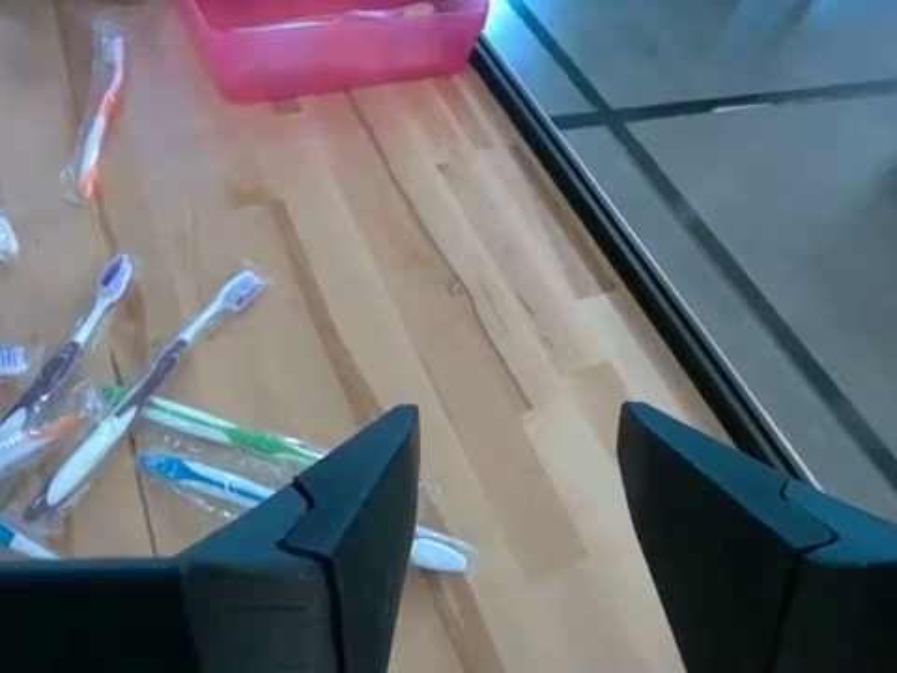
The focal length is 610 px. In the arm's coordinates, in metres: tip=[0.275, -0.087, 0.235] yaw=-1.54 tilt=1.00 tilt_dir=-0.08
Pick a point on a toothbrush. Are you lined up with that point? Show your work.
Toothbrush: at (243, 286)
Where the gripper would land if it went straight down: (412, 651)
Offset right in the picture ≈ -0.125 m
Offset up in the picture ≈ 0.208 m
Picture right, in the arm's axes = (cos(yaw), sin(yaw)) = (cos(-1.54), sin(-1.54)) = (0.031, -1.000)
Picture up, in the arm's axes = (-sin(yaw), cos(yaw)) = (1.000, 0.031)
Move = offset right × picture right + offset up × picture up = -0.125 × (0.031, -1.000) + 0.208 × (1.000, 0.031) = (0.204, 0.131) m
New position = tip + move = (0.275, -0.087) + (0.204, 0.131) = (0.479, 0.044) m
Distance to move = √(0.204² + 0.131²) = 0.242 m
Lined up (within 0.02 m)? 0.242 ≥ 0.02, so no
